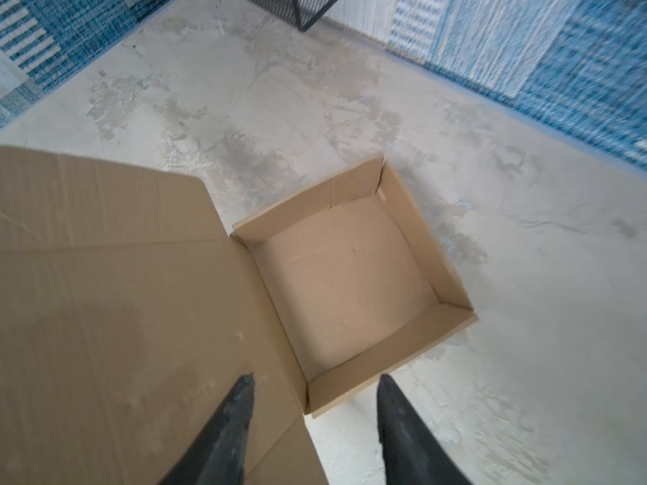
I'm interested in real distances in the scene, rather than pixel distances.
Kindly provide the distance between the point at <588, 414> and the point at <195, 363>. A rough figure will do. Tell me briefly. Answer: Estimated: 32 centimeters.
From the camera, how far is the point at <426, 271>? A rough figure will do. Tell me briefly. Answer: Estimated at 28 centimeters.
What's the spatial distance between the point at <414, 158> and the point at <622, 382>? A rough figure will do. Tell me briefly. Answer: Somewhere around 28 centimeters.
